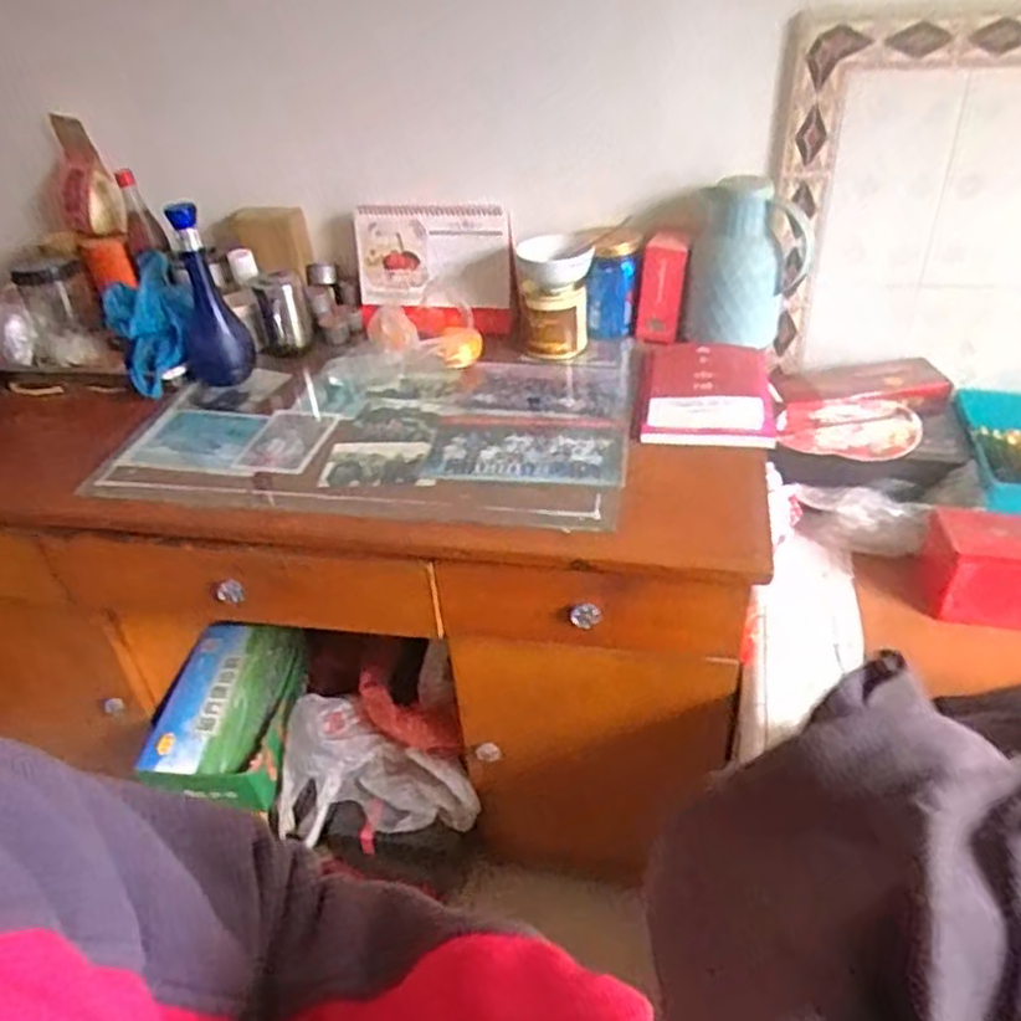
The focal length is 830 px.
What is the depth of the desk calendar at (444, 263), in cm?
128.3
